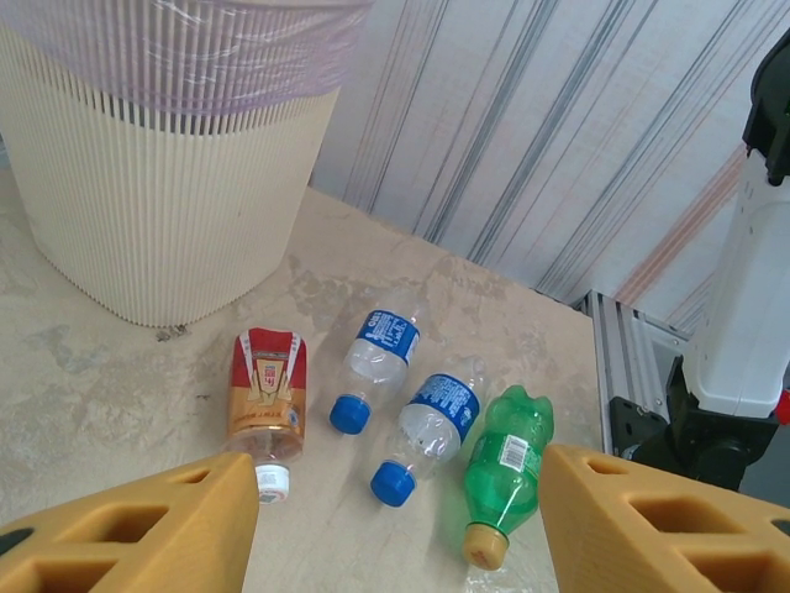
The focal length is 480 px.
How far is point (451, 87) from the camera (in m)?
0.619
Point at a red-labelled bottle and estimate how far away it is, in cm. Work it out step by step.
Pixel: (263, 391)
Edges: (264, 502), (269, 330)
Size in the image = √((269 - 264)² + (502 - 330)²) = 172 px
Real size ≈ 12.9 cm
Distance from the camera = focal length × real size / size in the image = 480 × 12.9 / 172 = 36.0 cm
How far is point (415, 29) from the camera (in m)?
0.591
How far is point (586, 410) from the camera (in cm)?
53.5
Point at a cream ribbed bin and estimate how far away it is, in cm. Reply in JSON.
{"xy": [161, 210], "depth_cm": 32.9}
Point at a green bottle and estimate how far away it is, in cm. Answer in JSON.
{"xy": [504, 460], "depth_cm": 37.7}
